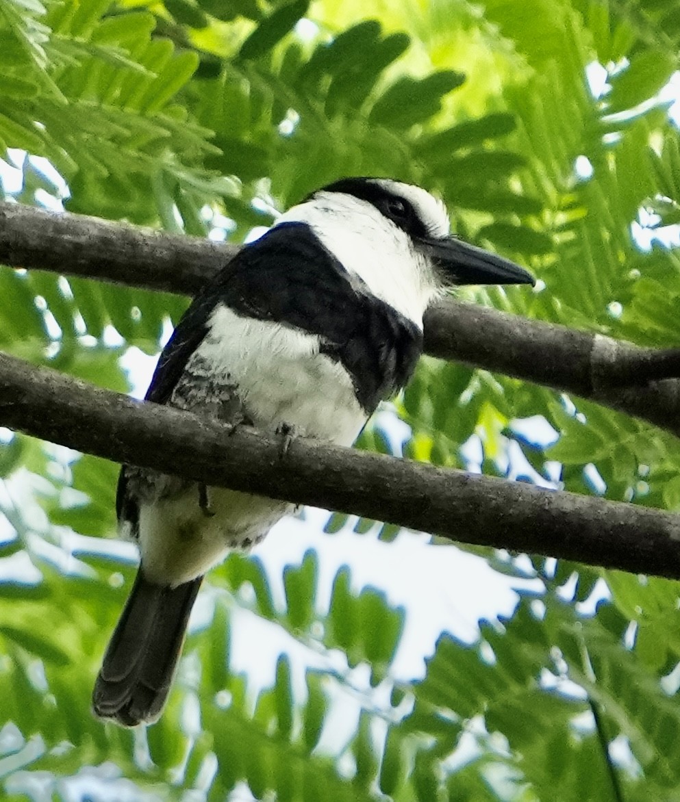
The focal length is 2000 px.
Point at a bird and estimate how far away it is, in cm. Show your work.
Position in the image: (285, 381)
Endpoints: (92, 705), (409, 185)
Span in pixels = sqrt((409 - 92)^2 + (705 - 185)^2) = 609 px
Physical span ≈ 17.5 cm
Distance from the camera = focal length * physical span / span in pixels = 2000 * 17.5 / 609 = 57.5 cm
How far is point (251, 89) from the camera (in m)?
0.545
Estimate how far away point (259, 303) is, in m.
0.557
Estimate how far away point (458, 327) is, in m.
0.561
